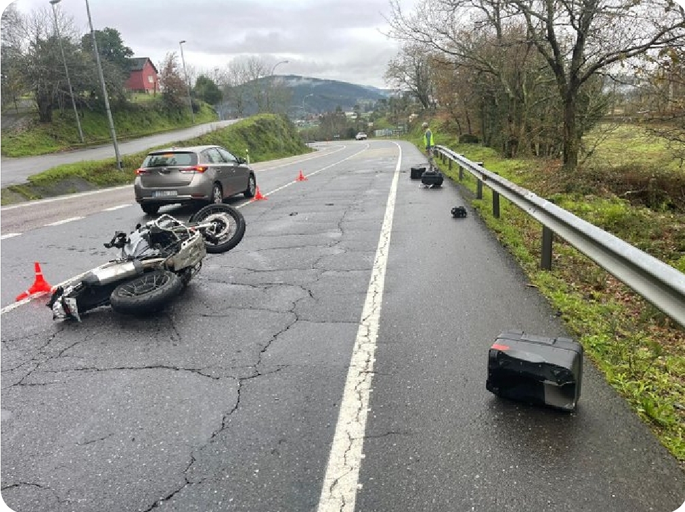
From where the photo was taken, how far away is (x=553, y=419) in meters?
3.04

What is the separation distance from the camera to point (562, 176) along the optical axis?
13320 millimetres

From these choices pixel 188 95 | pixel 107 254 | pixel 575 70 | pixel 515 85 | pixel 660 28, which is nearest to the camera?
pixel 107 254

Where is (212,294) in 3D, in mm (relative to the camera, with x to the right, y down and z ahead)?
(-1470, 435, 5719)

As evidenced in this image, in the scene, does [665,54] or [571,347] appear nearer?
[571,347]

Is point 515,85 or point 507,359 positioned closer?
point 507,359

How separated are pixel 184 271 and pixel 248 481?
3535mm

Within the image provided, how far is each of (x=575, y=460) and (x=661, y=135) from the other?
994 centimetres

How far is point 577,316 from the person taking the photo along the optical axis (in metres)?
4.63

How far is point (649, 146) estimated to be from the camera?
41.0ft

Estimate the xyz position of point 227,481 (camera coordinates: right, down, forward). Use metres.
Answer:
(-0.60, 1.17, 2.62)

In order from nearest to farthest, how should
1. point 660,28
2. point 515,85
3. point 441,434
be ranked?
point 441,434, point 660,28, point 515,85

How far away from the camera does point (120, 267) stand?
205 inches

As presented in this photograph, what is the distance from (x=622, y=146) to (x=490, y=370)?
16485 mm

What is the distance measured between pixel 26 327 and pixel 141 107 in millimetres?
49228

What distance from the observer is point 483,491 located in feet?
8.09

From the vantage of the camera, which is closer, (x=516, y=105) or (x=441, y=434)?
(x=441, y=434)

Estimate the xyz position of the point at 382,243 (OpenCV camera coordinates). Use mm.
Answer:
(624, -199, 7988)

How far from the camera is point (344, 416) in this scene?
316cm

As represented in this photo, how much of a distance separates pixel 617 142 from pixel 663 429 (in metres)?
15.8

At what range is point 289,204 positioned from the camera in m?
13.0

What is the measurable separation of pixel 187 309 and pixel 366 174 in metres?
16.6

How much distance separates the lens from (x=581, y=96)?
19.9m
